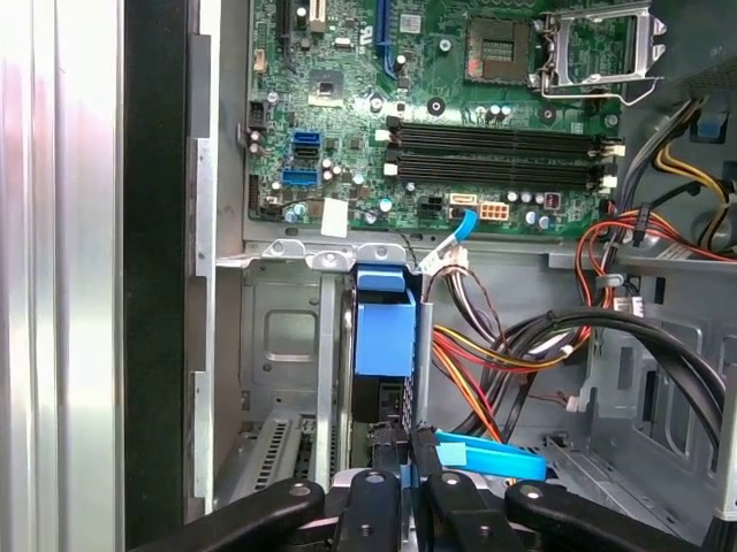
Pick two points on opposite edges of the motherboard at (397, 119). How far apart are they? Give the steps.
True size: about 24.6 cm
Edges: (247, 119), (618, 119)
Size in pixels = 618 - 247 = 371 px
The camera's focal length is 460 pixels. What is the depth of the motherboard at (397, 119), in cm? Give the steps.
Depth = focal length * true size / size in pixels = 460 * 24.6 / 371 = 30.5 cm
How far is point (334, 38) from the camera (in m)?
0.292
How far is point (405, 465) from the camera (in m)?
0.143
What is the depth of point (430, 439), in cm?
14.8
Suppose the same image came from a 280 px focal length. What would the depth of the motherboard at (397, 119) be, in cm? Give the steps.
Depth = focal length * true size / size in pixels = 280 * 24.6 / 371 = 18.6 cm
